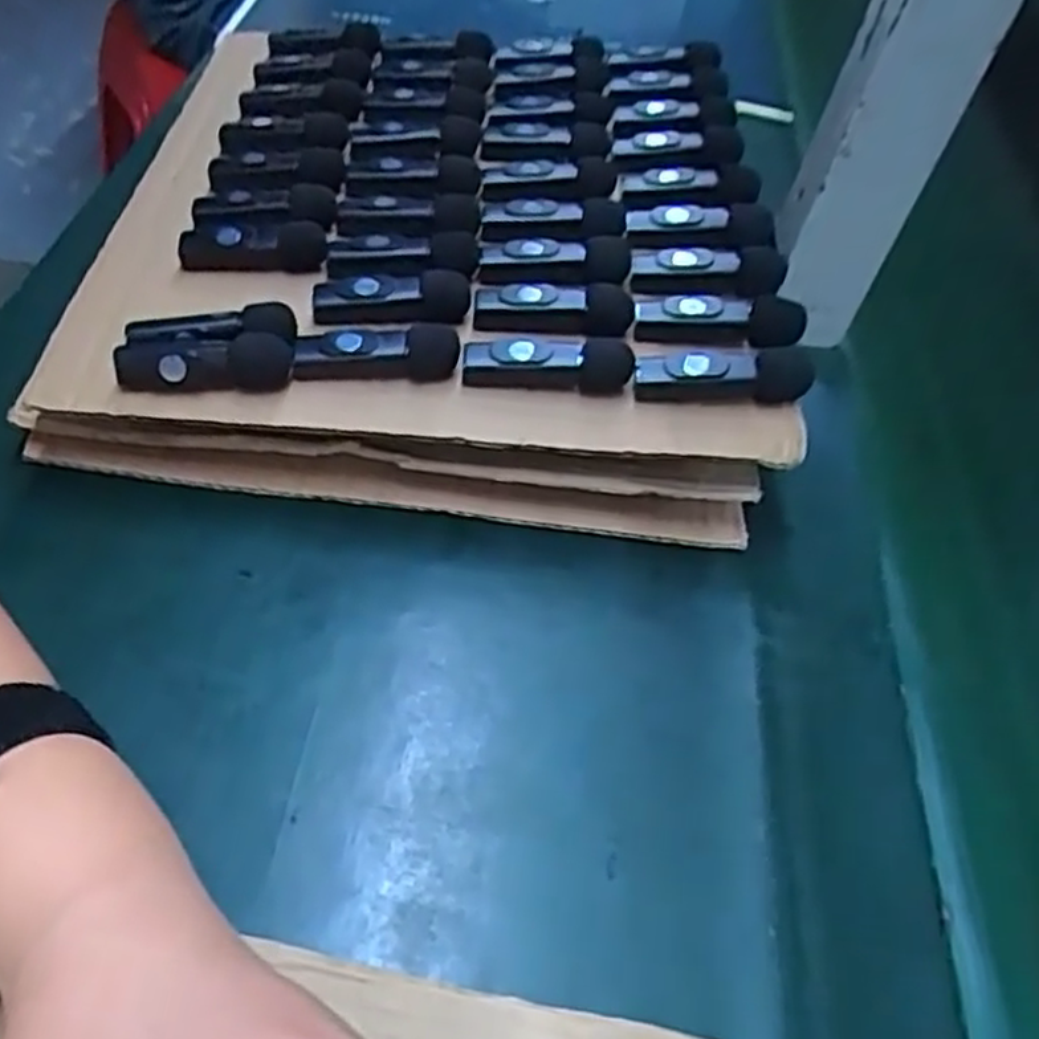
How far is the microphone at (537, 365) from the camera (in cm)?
35.2
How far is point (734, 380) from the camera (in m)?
0.339
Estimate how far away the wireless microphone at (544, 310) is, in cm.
37.3
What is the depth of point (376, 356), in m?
0.348
